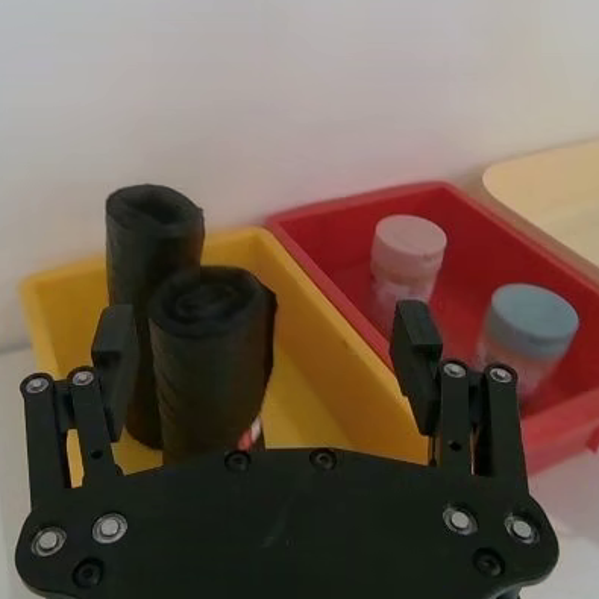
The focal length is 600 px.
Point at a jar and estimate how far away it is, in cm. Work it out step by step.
Pixel: (408, 243)
Edge pixels: (372, 267), (434, 282)
Size in the image = sqrt((434 - 372)^2 + (282 - 267)^2) = 64 px
Actual size ≈ 4.6 cm
Distance from the camera = focal length * actual size / size in the image = 600 * 4.6 / 64 = 43.1 cm
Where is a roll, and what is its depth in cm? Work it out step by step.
Pixel: (213, 314)
Edge pixels: (155, 368), (271, 355)
Size in the image = sqrt((271 - 155)^2 + (368 - 355)^2) = 117 px
Actual size ≈ 4.8 cm
Distance from the camera = focal length * actual size / size in the image = 600 * 4.8 / 117 = 24.6 cm
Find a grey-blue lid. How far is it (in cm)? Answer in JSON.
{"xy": [533, 322], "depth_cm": 36.2}
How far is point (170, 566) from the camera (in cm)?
9.9
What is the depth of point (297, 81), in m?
0.423
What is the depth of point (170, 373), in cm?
23.5
